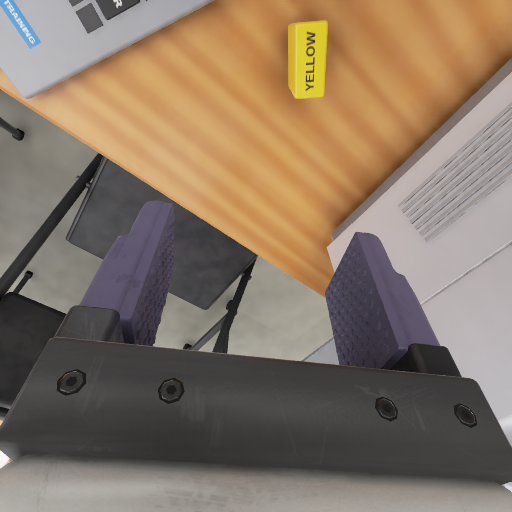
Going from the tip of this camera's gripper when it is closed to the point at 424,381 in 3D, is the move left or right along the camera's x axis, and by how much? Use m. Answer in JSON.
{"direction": "right", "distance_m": 0.037}

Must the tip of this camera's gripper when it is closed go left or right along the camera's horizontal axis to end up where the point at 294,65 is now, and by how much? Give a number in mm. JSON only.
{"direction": "right", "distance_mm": 29}

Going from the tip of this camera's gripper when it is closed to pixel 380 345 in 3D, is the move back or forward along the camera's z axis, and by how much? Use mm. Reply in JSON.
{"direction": "back", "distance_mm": 37}

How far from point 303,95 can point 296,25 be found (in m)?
0.05

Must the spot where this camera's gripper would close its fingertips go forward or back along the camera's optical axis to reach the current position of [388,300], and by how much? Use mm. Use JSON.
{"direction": "back", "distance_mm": 34}

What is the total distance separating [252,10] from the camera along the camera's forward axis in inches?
10.69

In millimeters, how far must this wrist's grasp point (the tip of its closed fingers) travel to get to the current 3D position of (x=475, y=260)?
166

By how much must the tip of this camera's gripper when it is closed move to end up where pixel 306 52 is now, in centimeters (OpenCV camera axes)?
(3.7, -15.1, 10.3)

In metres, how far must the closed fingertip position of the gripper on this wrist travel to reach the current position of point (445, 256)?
0.17

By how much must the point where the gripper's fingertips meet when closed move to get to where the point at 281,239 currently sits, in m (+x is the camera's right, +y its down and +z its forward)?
(0.032, -0.020, 0.278)

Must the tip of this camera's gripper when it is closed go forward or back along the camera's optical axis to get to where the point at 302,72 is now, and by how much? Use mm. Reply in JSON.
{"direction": "forward", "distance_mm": 110}

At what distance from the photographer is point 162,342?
1646mm

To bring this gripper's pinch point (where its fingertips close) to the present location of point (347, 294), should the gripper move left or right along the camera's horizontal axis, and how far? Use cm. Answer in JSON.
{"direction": "right", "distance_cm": 3.5}

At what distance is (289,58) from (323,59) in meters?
0.05

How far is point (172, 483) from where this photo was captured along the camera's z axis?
48mm

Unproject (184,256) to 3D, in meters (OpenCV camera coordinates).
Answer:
(-0.173, 0.001, 0.754)

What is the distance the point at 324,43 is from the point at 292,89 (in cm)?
4.3

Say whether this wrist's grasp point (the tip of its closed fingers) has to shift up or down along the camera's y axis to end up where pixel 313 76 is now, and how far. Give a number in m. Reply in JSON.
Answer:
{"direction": "up", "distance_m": 0.138}

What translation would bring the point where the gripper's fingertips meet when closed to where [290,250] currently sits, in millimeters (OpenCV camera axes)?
(45, -6, 289)

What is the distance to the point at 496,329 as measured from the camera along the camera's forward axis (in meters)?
0.18
